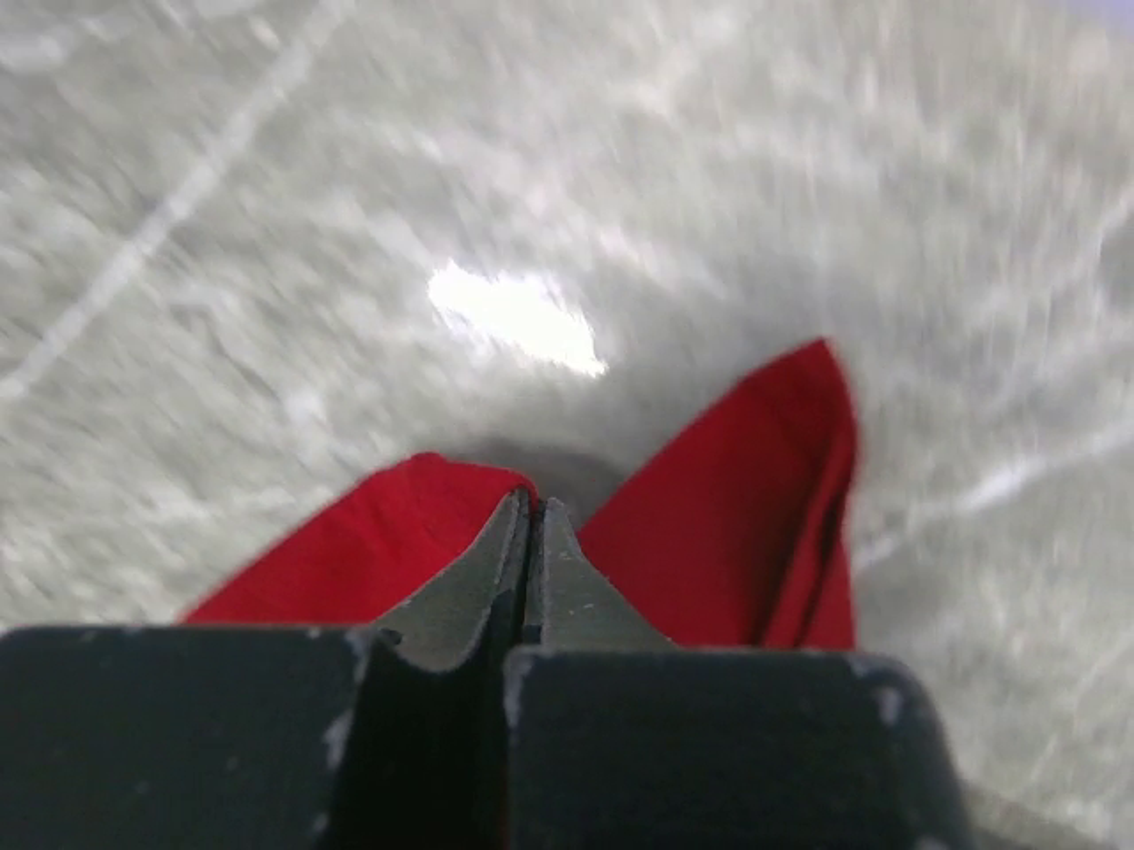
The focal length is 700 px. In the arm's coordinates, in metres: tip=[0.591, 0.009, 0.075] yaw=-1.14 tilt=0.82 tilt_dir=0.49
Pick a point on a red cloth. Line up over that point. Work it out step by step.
Red cloth: pixel (718, 540)
Going straight down, the gripper lands at: (556, 477)
Gap right in the image ~ 0.047 m
Gap up in the image ~ -0.017 m
Image right, in the arm's axes = (cos(yaw), sin(yaw)) = (cos(-1.14), sin(-1.14)) = (0.418, -0.909)
Image up, in the arm's axes = (-sin(yaw), cos(yaw)) = (0.909, 0.418)
Move = gap right * image right + gap up * image up = 0.047 * (0.418, -0.909) + (-0.017) * (0.909, 0.418) = (0.004, -0.050) m
Goal = tip + move = (0.591, 0.009) + (0.004, -0.050) = (0.595, -0.041) m
Distance to move = sqrt(0.004**2 + (-0.050)**2) = 0.050 m
Lined up to begin with (within 0.02 m)? 0.050 >= 0.02, so no
